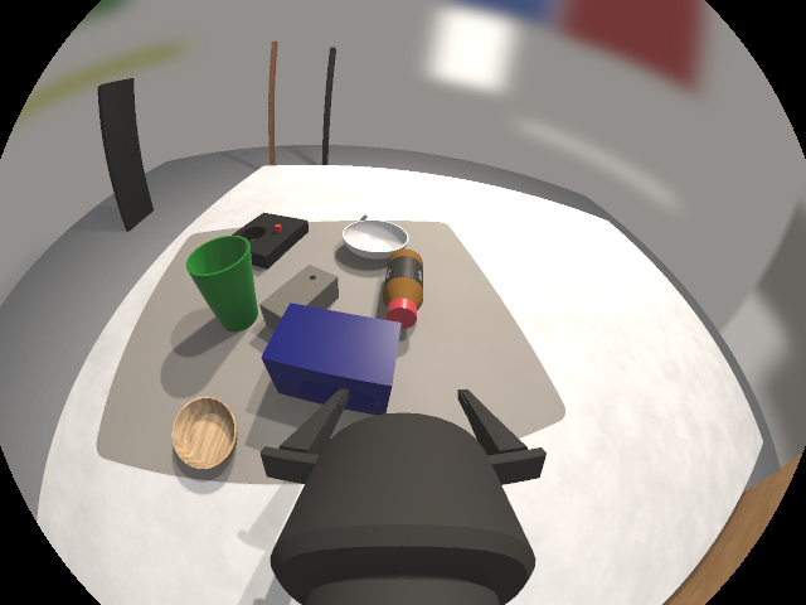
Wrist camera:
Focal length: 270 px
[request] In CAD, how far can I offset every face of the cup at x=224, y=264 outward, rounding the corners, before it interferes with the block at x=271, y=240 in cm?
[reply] 5.9
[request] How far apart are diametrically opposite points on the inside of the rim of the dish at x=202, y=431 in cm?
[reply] 5.8
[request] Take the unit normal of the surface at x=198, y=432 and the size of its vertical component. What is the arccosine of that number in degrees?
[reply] 1
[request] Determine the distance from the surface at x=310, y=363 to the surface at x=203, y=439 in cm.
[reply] 12.1
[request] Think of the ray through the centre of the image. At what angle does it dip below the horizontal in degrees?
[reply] 43
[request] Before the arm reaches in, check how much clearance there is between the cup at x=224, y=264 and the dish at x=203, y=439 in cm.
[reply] 8.2
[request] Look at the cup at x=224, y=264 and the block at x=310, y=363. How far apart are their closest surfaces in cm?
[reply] 5.3
